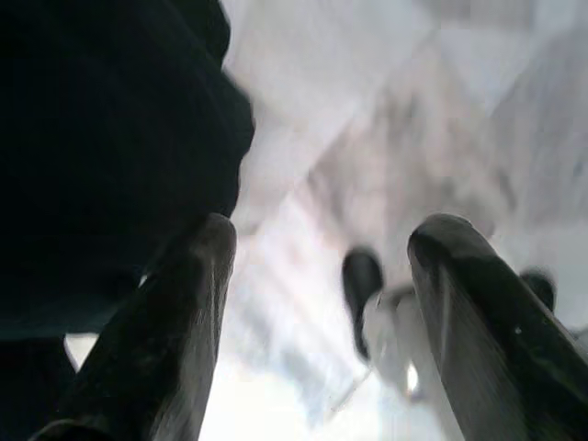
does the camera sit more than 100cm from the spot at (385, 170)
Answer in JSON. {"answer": false}
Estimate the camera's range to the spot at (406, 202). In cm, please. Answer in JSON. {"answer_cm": 61.3}
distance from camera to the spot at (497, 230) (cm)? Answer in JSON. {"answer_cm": 60.0}
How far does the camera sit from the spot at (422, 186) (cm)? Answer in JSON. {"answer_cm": 61.3}
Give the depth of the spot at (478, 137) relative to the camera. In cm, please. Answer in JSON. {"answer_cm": 61.1}
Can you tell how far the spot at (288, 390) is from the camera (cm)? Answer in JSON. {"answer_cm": 61.6}
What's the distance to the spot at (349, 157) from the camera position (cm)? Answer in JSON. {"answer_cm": 62.6}
